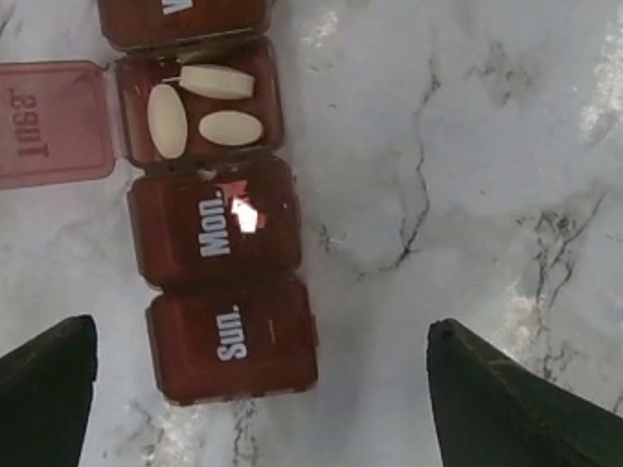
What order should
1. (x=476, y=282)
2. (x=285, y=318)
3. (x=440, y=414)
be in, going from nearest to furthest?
(x=440, y=414)
(x=285, y=318)
(x=476, y=282)

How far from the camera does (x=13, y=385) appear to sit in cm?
10.6

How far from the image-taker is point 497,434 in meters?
0.10

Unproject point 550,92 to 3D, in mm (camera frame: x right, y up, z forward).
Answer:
(61, 36, 185)

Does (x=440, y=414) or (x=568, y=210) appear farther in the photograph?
(x=568, y=210)

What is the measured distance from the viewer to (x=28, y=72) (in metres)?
0.16

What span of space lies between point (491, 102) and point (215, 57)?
7.1 centimetres

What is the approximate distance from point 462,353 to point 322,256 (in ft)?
0.24

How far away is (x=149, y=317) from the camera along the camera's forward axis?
172 millimetres

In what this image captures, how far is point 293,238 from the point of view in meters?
0.17

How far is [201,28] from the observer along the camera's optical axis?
0.17 meters

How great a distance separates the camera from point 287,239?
0.17 m

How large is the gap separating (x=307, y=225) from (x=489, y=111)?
0.06 meters

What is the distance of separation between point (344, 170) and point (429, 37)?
0.04 metres

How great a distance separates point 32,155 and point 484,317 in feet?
0.39

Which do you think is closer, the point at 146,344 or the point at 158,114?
the point at 158,114

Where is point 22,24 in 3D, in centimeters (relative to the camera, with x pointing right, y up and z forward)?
(-7.7, 5.6, 19.1)

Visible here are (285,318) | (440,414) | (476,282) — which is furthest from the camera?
(476,282)

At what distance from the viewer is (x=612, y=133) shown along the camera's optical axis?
185 mm

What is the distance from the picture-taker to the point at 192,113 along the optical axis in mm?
173

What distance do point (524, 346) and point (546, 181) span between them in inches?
1.72

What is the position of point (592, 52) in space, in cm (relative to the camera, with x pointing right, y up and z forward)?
(7.1, 4.6, 18.4)

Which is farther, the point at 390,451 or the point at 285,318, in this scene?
the point at 390,451
